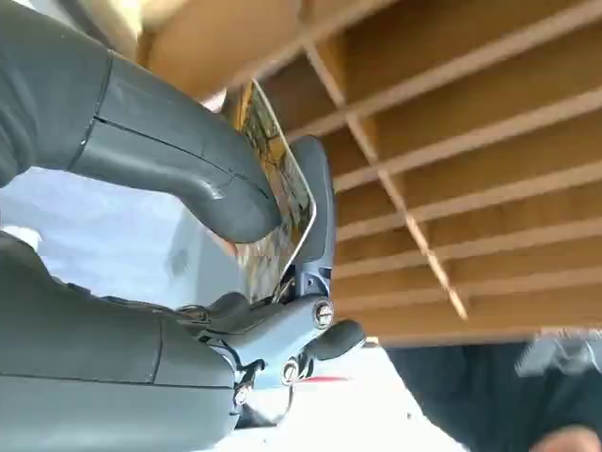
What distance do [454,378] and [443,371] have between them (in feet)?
0.077

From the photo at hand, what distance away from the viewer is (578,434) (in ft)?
2.286

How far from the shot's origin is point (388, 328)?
250 mm

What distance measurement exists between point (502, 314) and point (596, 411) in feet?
2.271

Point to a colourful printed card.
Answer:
[279,192]

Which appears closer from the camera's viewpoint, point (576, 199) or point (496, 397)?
point (576, 199)

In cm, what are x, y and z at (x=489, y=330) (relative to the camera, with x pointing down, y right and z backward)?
(5.7, 10.2, -22.5)

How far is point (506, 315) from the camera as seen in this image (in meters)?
0.223

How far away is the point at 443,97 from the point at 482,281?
0.101m

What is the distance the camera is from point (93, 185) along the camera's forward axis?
6.980ft

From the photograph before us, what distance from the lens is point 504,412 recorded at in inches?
27.46

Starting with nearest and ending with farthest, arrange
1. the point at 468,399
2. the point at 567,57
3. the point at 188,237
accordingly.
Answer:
the point at 567,57 < the point at 468,399 < the point at 188,237

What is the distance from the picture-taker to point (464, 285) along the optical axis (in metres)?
0.211

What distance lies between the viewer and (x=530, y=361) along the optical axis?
0.716 meters

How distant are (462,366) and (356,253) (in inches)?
23.29

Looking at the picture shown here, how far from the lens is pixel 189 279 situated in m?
1.356

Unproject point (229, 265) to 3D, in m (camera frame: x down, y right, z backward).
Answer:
(0.140, -0.255, -1.445)

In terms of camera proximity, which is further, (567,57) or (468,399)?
(468,399)
